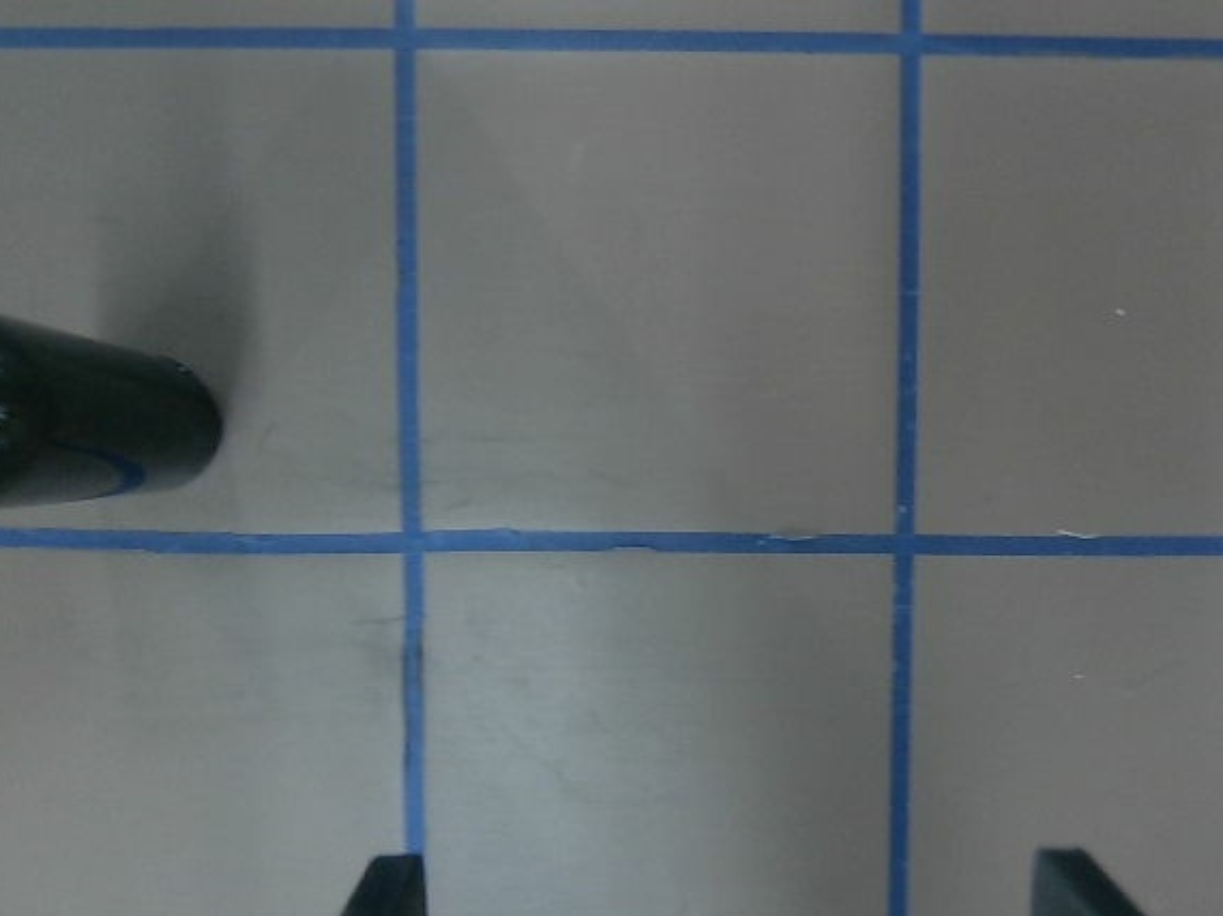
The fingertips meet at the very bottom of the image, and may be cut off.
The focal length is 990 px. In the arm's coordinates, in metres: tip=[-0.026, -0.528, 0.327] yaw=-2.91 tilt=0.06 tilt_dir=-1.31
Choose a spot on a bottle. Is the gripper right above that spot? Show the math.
Bottle: at (69, 417)
Where the gripper would land: (672, 601)
Gap right in the picture ≈ -0.221 m
Gap up in the picture ≈ 0.088 m
Picture right, in the arm's axes = (cos(yaw), sin(yaw)) = (cos(-2.91), sin(-2.91)) = (-0.973, -0.230)
Picture up, in the arm's axes = (-sin(yaw), cos(yaw)) = (0.230, -0.973)
Move = gap right × picture right + gap up × picture up = -0.221 × (-0.973, -0.230) + 0.088 × (0.230, -0.973) = (0.235, -0.035) m
Target = tip + move = (-0.026, -0.528) + (0.235, -0.035) = (0.209, -0.563) m
Distance to move = √(0.235² + (-0.035)²) = 0.238 m
Lined up (within 0.02 m)? 0.238 ≥ 0.02, so no
